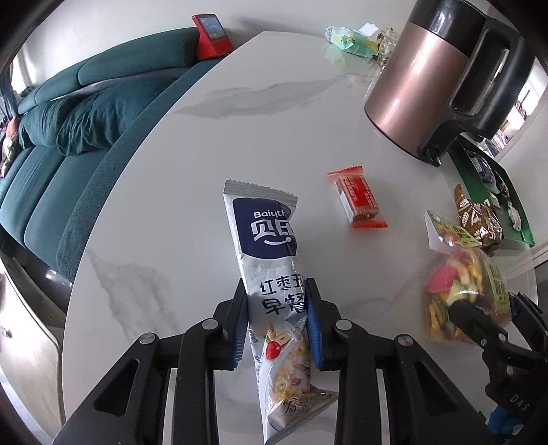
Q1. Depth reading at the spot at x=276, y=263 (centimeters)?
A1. 10.7 centimeters

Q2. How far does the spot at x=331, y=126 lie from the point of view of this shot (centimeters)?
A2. 21.5 centimeters

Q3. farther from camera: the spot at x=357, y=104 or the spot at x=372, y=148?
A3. the spot at x=357, y=104

